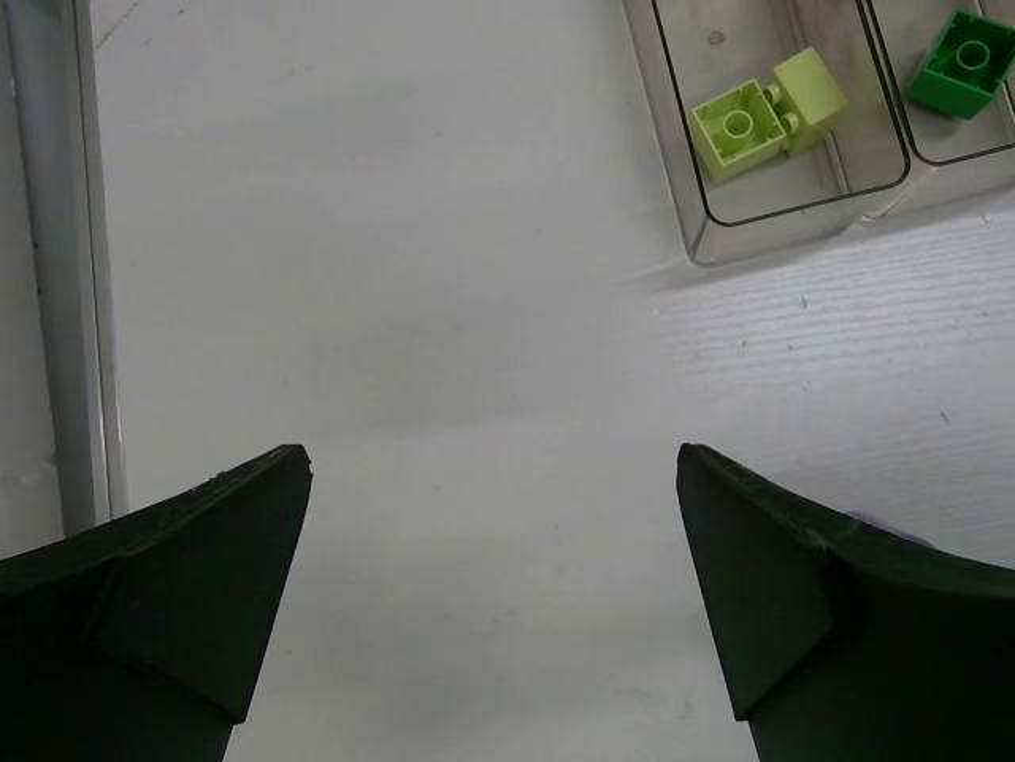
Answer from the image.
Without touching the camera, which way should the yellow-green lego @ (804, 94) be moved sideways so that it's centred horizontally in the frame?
left
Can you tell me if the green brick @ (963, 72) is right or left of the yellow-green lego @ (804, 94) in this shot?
right
